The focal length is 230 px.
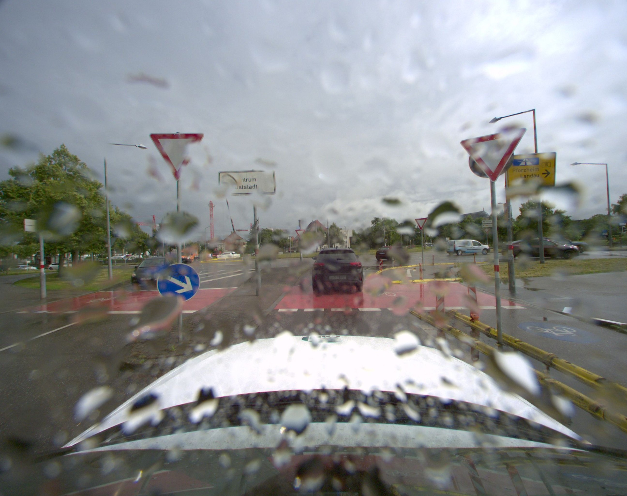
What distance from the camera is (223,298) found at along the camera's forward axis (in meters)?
3.76

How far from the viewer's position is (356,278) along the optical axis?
302 inches

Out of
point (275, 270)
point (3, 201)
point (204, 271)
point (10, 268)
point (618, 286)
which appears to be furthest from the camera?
point (10, 268)

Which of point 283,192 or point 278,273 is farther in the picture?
point 278,273

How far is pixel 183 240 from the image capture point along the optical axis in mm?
74244

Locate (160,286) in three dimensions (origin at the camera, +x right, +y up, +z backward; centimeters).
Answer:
(-242, -60, -360)

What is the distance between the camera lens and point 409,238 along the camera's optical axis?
1556cm

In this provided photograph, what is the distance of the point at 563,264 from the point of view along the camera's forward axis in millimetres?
13574

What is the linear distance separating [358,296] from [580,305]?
5.28 m

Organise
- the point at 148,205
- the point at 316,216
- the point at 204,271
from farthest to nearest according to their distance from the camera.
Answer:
the point at 316,216 > the point at 204,271 > the point at 148,205

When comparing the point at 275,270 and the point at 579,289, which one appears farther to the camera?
the point at 275,270

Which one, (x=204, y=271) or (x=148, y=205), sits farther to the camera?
(x=204, y=271)

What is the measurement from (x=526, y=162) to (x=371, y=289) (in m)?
5.09

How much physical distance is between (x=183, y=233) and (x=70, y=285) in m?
65.6

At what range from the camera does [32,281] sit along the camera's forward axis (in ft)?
66.1

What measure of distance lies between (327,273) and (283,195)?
9.95ft

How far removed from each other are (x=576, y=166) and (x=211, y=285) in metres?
10.6

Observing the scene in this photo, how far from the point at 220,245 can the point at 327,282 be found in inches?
174

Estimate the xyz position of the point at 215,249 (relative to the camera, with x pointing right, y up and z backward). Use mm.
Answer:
(-1663, -46, -3807)

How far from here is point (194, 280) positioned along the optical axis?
3712mm

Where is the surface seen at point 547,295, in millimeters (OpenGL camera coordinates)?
(6558, -1362, -6690)

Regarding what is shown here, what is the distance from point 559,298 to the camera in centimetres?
622

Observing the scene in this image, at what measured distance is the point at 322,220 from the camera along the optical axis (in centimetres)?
1810
